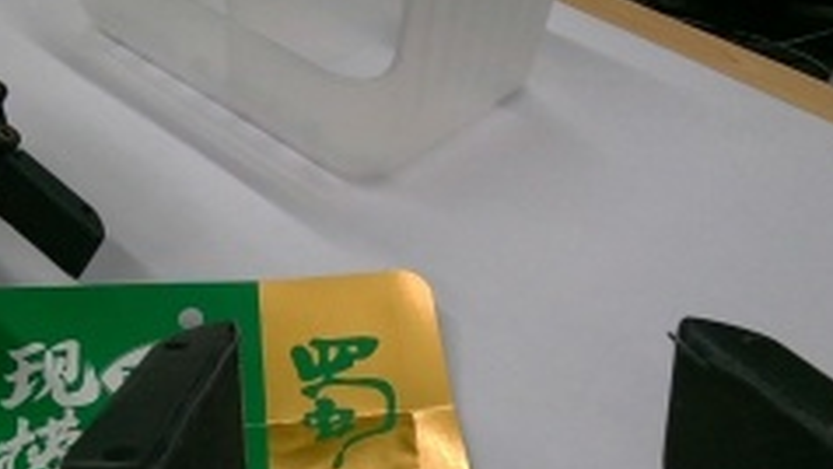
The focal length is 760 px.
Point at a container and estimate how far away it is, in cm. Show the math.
Location: (344, 12)
Opposite edges: (110, 36), (540, 36)
Size in the image = 540 - 110 = 430 px
Actual size ≈ 21.6 cm
Depth = focal length × actual size / size in the image = 760 × 21.6 / 430 = 38.2 cm
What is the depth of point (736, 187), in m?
0.334
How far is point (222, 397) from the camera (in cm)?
8.9
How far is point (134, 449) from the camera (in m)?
0.069
